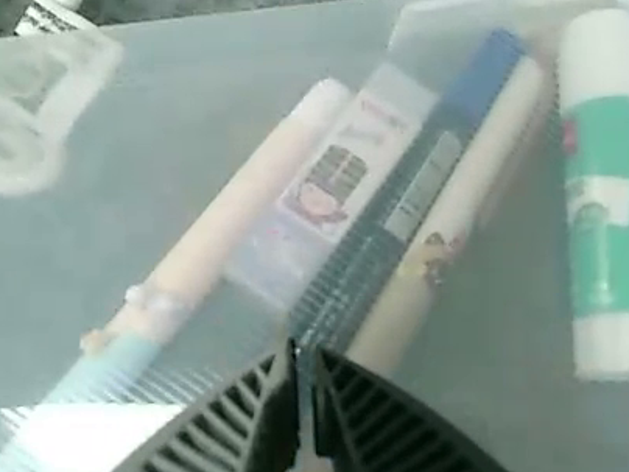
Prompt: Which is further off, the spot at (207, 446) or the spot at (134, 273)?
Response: the spot at (134, 273)

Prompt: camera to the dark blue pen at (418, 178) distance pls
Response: about 15.5 cm

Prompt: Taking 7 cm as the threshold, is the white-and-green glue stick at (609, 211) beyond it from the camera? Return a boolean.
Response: true

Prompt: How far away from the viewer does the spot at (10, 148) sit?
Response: about 17.1 cm

